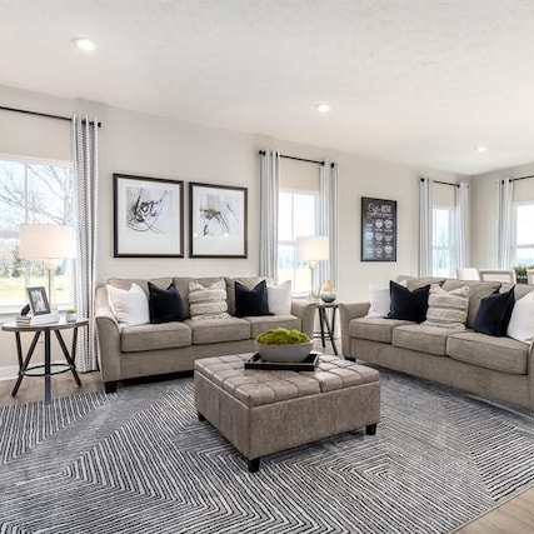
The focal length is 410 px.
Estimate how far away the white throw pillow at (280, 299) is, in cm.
459.0
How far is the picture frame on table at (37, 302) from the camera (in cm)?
342.6
